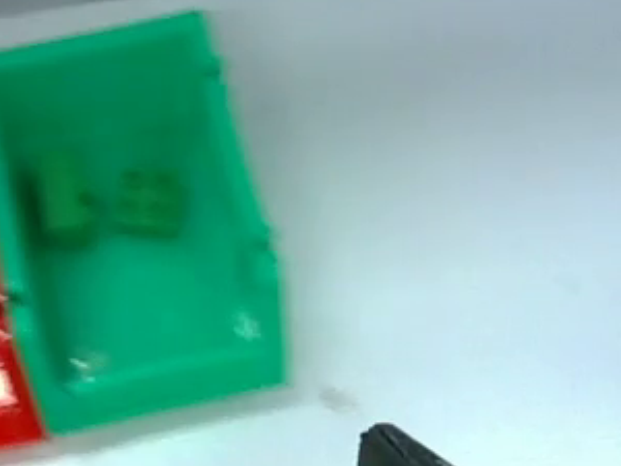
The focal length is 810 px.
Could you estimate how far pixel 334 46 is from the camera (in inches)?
19.17

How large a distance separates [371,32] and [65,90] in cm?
18.6

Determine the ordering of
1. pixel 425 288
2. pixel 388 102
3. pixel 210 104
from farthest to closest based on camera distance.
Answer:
pixel 388 102
pixel 425 288
pixel 210 104

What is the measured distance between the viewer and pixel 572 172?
0.474 metres

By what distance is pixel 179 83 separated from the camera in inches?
16.33

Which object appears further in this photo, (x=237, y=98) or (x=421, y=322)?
(x=237, y=98)

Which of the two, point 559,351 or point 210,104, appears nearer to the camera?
point 210,104

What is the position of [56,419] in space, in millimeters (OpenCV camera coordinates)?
(-117, 86, 359)

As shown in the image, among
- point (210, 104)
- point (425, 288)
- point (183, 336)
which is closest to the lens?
point (210, 104)

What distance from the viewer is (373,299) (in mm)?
438

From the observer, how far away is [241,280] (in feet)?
1.346

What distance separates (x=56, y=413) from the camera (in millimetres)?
356

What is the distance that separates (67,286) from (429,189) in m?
0.203

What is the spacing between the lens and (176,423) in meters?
0.405

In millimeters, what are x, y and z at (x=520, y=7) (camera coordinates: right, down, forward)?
(118, -127, 506)

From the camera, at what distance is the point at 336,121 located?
0.471 m

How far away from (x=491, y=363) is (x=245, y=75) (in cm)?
20.9

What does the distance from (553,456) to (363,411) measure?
9.8cm

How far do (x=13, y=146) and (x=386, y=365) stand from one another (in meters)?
0.222

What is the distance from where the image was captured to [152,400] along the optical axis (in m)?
0.371

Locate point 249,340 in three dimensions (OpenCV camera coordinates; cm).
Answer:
(-2.8, 5.0, 37.5)

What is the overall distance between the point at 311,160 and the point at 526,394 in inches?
6.64

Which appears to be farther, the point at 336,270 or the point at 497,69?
the point at 497,69
